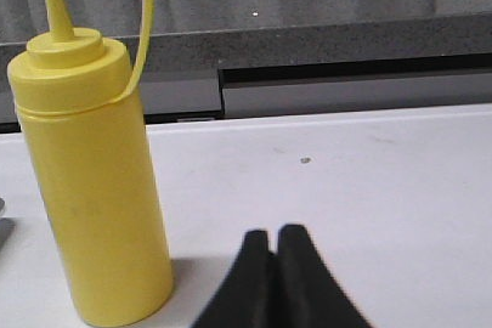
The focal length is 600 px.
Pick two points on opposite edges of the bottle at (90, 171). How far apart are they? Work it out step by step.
True size ≈ 17.8 cm
Edges: (89, 30), (92, 325)
Apparent size = sqrt((92 - 89)^2 + (325 - 30)^2) = 295 px
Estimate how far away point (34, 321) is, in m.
0.37
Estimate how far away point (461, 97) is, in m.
0.60
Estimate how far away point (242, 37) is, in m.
0.56
